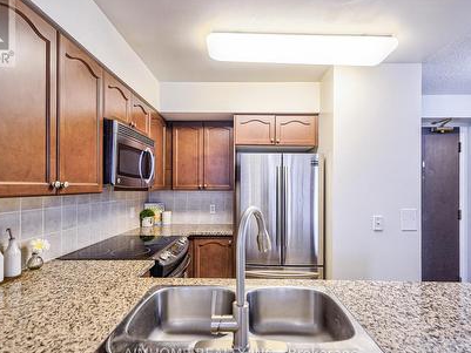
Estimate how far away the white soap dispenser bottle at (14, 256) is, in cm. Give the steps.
Edge pixels: (10, 227), (11, 278)
Actual span: about 23.9 cm
Span in the image = sqrt((11 - 10)^2 + (278 - 227)^2) = 51 px
Focal length: about 290 px
Distance = focal length * actual span / span in the image = 290 * 23.9 / 51 = 135.9 cm
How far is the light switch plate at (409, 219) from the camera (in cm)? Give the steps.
Edge pixels: (409, 208), (409, 231)
Actual span: about 19.4 cm
Span in the image = 231 - 208 = 23 px
Distance = focal length * actual span / span in the image = 290 * 19.4 / 23 = 244.6 cm
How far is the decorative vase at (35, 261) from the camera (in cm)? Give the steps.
Edge pixels: (35, 252), (35, 269)
Actual span: about 9.0 cm
Span in the image = 269 - 252 = 17 px
Distance = focal length * actual span / span in the image = 290 * 9.0 / 17 = 153.5 cm
